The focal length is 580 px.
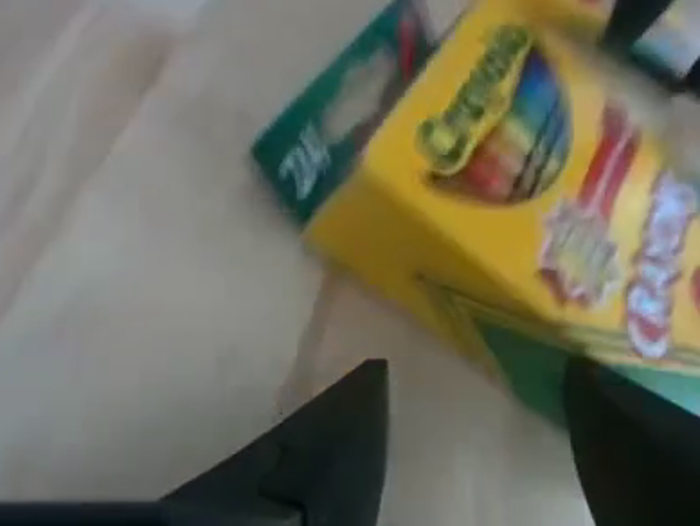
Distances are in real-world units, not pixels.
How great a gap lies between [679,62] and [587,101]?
103 millimetres

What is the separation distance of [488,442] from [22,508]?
9.6cm

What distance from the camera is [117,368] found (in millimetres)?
96

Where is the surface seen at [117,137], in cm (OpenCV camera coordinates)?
(-4.1, -2.2, 11.0)

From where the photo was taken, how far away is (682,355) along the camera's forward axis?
11.2 cm

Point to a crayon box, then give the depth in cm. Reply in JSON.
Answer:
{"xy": [542, 240], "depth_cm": 10.6}

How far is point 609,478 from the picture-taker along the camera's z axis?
0.268 feet

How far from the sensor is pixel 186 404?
0.10 meters

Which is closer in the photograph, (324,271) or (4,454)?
(4,454)

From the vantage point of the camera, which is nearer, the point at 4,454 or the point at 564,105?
the point at 4,454

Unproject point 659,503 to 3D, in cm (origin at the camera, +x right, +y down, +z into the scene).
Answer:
(3.9, 3.0, 6.7)

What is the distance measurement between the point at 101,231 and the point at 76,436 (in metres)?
0.03

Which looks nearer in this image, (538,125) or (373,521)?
(373,521)

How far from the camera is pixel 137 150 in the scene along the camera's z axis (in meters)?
0.11

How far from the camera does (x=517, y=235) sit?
0.341 ft

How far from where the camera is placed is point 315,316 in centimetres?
11.3

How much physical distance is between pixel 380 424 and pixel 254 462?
2.9cm

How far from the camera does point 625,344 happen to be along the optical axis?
0.347 feet
